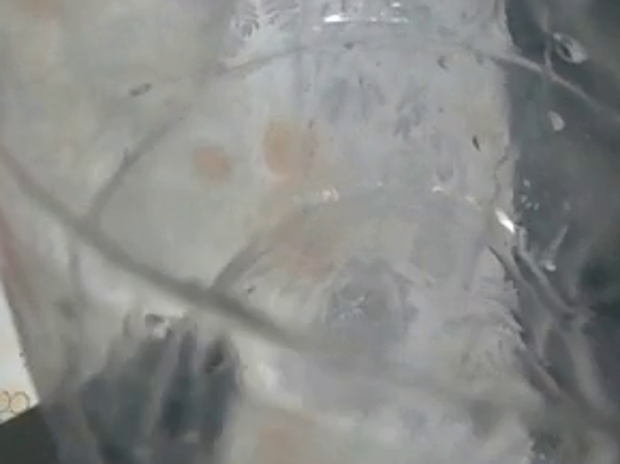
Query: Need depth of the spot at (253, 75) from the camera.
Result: ~41.4 cm
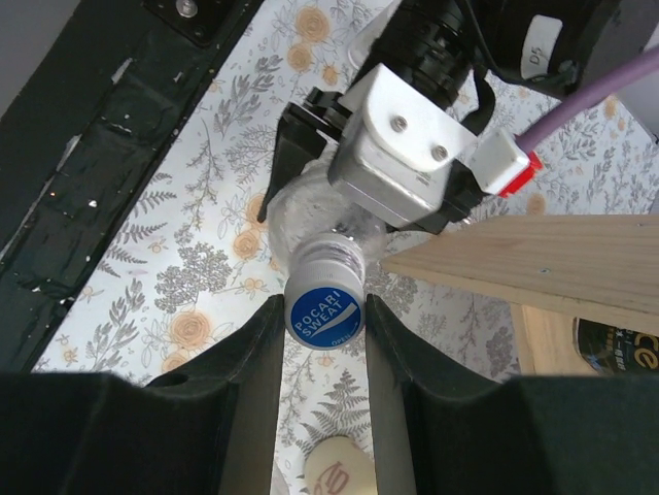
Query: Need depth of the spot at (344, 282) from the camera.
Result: ~13.9 cm
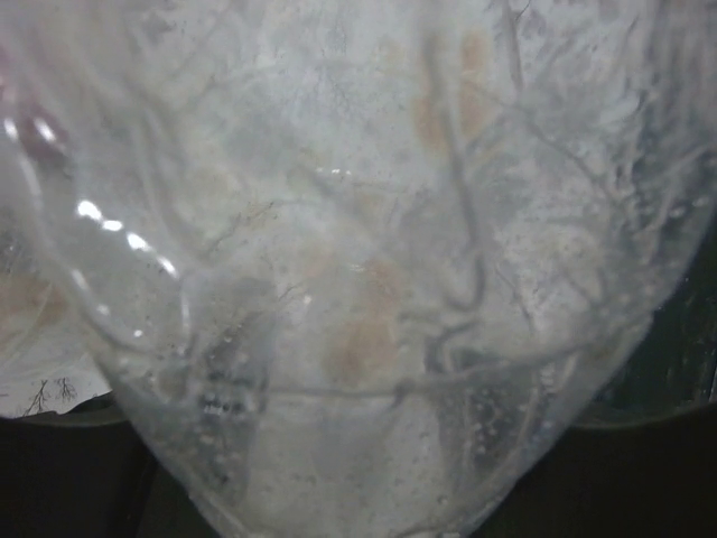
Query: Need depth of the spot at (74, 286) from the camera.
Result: ~25.4 cm
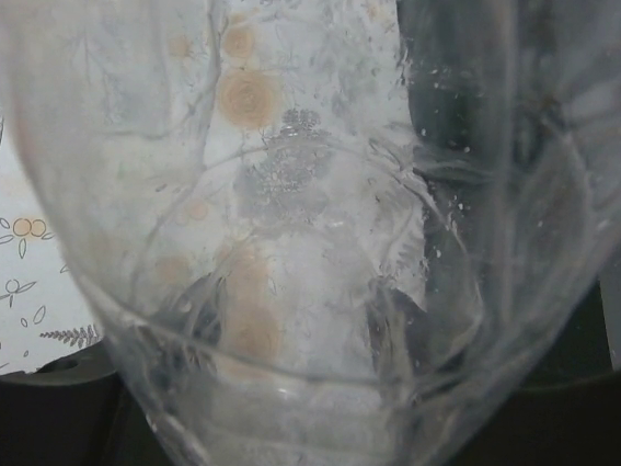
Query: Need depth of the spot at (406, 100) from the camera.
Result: ~28.4 cm
